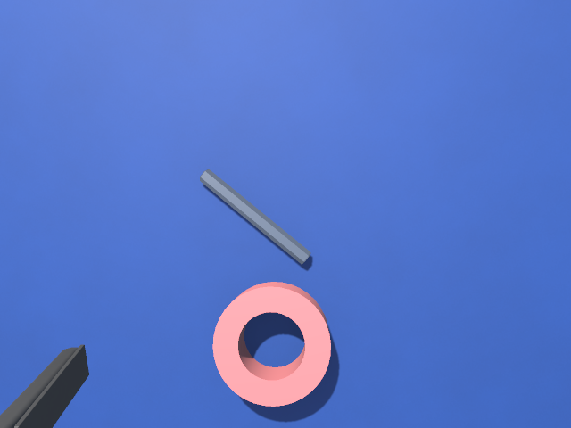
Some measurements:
From the lens, the spot at (120, 275) is about 8.9 inches away.
The Euclidean distance from the spot at (41, 20) to the spot at (97, 121) measures 2.6 inches.
From the lens, the spot at (26, 236) is about 9.0 inches away.
The estimated depth of the spot at (434, 42) from the camera is 8.7 inches.
